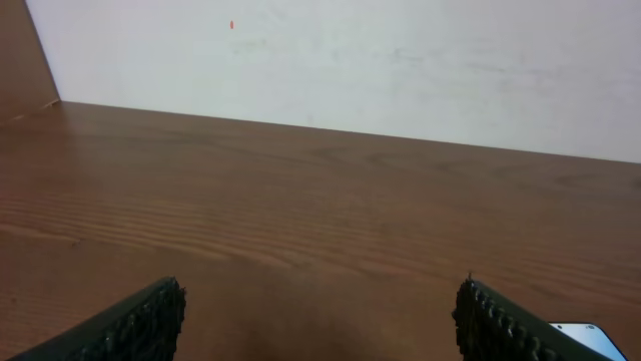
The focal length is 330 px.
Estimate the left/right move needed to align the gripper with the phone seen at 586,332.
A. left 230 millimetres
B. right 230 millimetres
B.
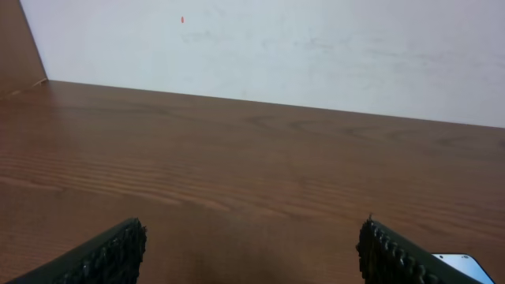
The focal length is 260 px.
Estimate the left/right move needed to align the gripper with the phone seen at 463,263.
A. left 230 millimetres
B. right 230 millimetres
B.
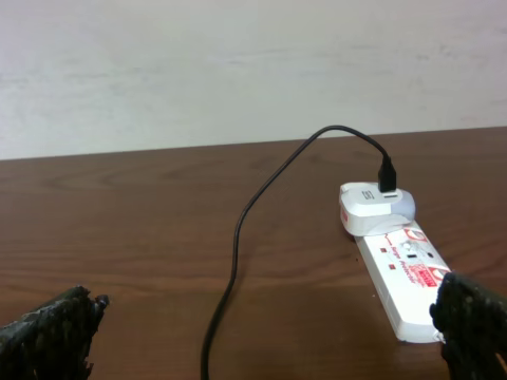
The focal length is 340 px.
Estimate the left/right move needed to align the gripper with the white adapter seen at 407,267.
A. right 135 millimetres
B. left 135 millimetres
A.
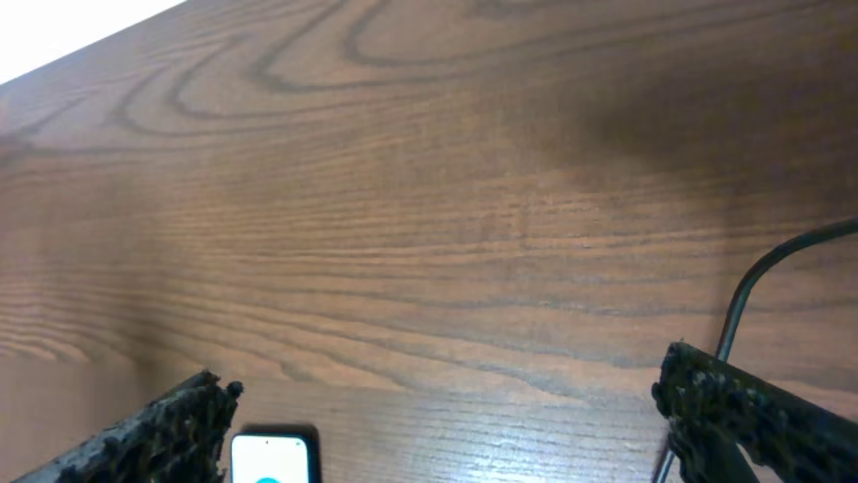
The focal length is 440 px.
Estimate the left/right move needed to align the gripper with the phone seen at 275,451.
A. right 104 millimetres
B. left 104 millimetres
B.
